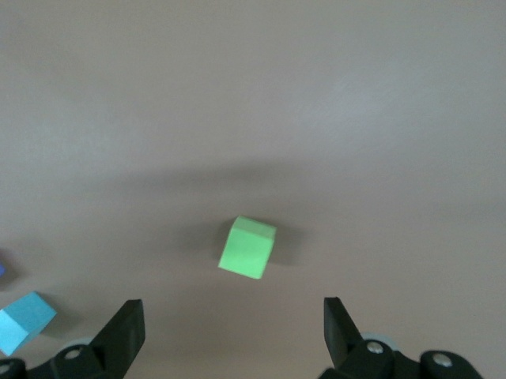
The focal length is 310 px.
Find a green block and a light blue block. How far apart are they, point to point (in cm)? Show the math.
Green block: at (250, 241), depth ≈ 41.3 cm
Light blue block: at (24, 319), depth ≈ 50.5 cm
Difference in the image plane ≈ 40.5 cm
Depth difference = 50.5 − 41.3 = 9.2 cm
Distance = √(difference in the image plane² + depth difference²) = √(40.5² + 9.2²) = 41.5 cm
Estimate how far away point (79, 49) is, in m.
0.45
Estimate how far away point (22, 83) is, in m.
0.47
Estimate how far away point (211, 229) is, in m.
0.47
